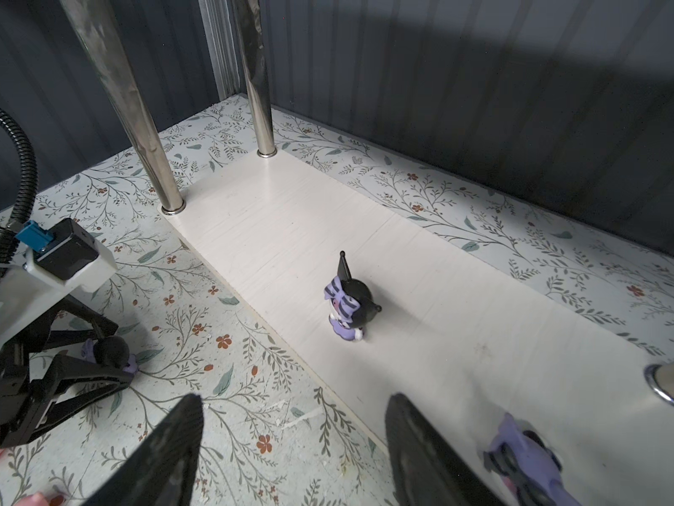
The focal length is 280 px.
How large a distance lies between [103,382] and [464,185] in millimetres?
540

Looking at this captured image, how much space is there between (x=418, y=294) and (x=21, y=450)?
1.282ft

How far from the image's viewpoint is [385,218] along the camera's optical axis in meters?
0.346

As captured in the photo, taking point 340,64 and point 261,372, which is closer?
point 261,372

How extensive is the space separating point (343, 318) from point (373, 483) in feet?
0.464

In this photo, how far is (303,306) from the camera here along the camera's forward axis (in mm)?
266

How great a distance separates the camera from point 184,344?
11.70 inches

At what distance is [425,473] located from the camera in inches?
2.90

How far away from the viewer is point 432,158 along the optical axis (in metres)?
0.562

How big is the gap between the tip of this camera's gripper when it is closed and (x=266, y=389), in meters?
0.210

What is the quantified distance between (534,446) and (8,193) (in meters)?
0.800

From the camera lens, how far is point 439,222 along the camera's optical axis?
44.4cm

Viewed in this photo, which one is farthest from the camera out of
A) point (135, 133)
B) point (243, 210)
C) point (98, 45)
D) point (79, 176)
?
point (79, 176)

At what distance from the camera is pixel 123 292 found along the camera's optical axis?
1.074 feet

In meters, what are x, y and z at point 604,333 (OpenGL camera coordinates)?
(0.221, -0.063, -0.277)

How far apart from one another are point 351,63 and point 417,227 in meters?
0.370

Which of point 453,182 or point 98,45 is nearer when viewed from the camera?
point 98,45

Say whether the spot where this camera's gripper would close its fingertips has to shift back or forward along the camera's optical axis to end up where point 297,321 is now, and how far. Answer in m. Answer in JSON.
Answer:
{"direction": "forward", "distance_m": 0.162}

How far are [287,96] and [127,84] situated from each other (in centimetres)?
49.0

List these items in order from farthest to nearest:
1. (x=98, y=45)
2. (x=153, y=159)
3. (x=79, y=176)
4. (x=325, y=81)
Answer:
(x=325, y=81) > (x=79, y=176) > (x=153, y=159) > (x=98, y=45)

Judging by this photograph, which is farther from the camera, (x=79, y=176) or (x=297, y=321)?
(x=79, y=176)

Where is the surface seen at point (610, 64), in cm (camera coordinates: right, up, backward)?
(31.3, 20.6, -37.8)

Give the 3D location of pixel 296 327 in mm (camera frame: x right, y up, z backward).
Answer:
(-38, -62, -253)

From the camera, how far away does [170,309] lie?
320mm

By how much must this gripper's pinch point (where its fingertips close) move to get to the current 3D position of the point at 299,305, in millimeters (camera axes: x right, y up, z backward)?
(-22, 3, -172)

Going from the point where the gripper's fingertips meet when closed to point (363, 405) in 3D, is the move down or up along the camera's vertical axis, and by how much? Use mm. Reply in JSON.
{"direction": "down", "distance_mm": 58}

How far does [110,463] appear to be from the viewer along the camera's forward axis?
0.745 ft
